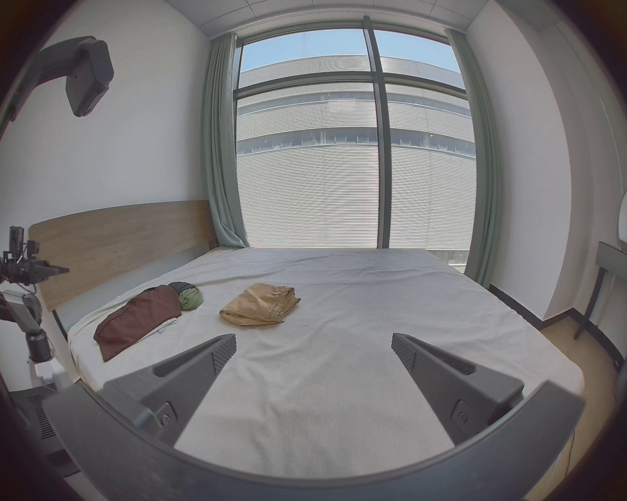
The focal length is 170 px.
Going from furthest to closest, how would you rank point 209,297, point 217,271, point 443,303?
point 217,271 → point 209,297 → point 443,303

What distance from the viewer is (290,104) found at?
4.222 ft

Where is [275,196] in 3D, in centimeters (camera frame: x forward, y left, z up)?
(150.6, 35.0, 50.6)

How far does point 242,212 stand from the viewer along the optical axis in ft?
4.86

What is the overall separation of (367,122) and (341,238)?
1.12m

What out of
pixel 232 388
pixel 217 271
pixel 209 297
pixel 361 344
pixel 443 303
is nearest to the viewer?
pixel 232 388

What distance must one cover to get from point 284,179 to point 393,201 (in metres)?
0.98

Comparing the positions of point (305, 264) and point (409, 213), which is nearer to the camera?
point (305, 264)

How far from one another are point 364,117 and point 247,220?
4.871 ft

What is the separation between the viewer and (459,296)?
591 millimetres

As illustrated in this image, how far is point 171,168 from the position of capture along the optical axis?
1.03 meters

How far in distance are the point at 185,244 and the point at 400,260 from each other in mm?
1658

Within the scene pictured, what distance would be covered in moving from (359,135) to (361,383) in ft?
5.60

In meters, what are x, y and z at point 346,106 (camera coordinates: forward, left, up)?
(1.253, -0.315, 1.334)

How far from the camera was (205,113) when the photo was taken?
1.17 metres

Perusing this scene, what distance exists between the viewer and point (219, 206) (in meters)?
1.41

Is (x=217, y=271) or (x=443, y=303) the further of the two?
(x=217, y=271)

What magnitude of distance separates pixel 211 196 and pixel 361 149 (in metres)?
1.42

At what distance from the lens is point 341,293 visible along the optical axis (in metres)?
0.72

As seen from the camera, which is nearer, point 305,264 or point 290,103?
point 305,264

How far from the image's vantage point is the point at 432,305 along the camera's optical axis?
0.56 m

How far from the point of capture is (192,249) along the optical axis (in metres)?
1.26

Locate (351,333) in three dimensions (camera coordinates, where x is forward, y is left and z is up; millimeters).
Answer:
(468, -116, -247)
